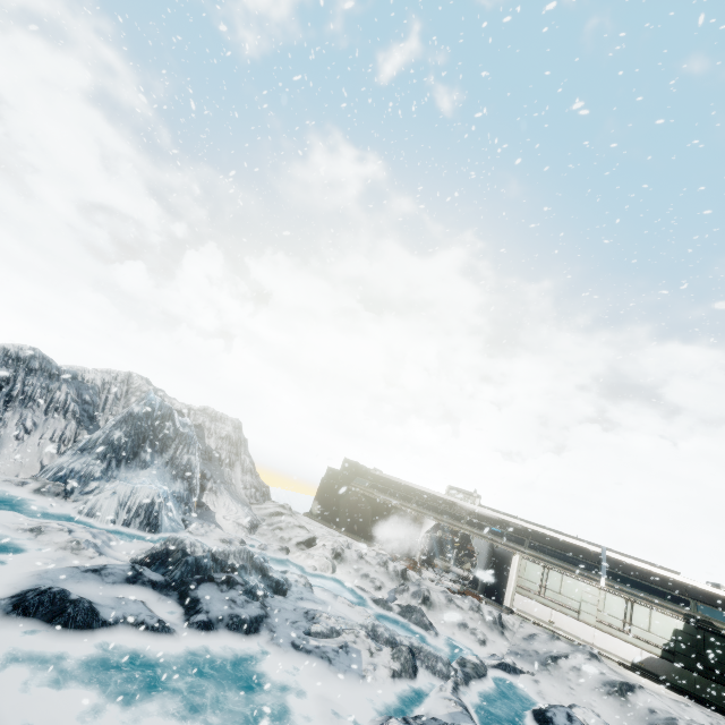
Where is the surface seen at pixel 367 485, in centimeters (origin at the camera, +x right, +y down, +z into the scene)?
(38, 906, 2672)

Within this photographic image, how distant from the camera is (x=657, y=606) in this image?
17.0 meters

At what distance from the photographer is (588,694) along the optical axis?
13227 millimetres

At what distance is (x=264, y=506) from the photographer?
2400cm

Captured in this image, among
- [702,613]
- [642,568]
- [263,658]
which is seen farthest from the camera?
[642,568]

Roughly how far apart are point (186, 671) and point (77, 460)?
42.3ft

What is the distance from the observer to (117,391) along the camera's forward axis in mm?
22750

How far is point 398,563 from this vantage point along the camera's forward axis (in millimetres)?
20219

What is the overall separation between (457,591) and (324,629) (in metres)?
10.7

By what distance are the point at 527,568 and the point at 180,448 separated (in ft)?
67.2

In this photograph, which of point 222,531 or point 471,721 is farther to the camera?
point 222,531

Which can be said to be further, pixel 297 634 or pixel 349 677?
pixel 297 634

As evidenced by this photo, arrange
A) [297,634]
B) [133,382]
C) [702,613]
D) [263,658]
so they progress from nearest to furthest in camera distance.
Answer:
[263,658], [297,634], [702,613], [133,382]

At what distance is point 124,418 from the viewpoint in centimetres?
1958

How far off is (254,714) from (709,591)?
22.7 m

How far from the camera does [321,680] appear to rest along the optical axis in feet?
29.2

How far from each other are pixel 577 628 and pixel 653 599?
149 inches

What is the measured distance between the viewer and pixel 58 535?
1099cm

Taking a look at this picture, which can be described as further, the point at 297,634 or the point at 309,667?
the point at 297,634

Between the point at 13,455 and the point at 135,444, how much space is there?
15.2 feet

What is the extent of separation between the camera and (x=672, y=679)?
15617 mm

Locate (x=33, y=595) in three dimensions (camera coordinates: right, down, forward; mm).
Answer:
(-6862, 4854, 7559)

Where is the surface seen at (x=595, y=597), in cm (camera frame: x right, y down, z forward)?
(1145, 1156, 1783)
